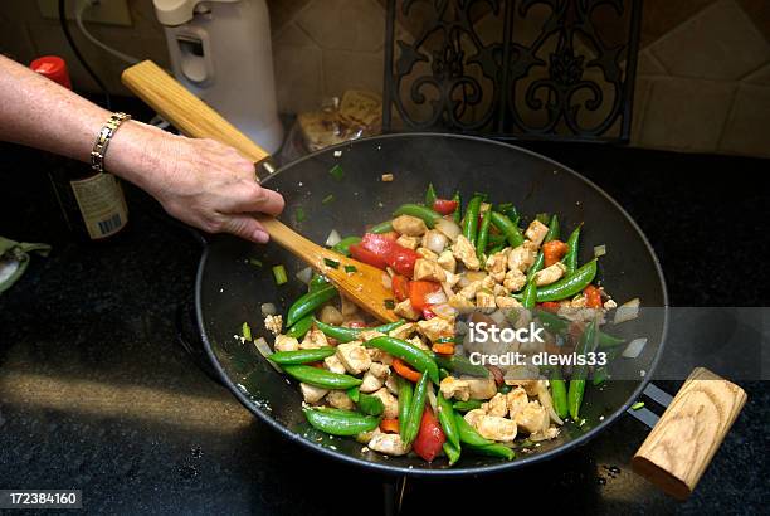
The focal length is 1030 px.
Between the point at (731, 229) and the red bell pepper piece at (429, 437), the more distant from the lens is the point at (731, 229).
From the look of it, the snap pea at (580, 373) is 28.6 in from the camera.
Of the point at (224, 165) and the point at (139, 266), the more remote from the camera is the point at (139, 266).
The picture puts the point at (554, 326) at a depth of 29.8 in.
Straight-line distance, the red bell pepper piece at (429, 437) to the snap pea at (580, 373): 4.7 in.
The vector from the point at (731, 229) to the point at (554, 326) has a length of 9.9 in.
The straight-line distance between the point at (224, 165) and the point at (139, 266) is 7.7 in.
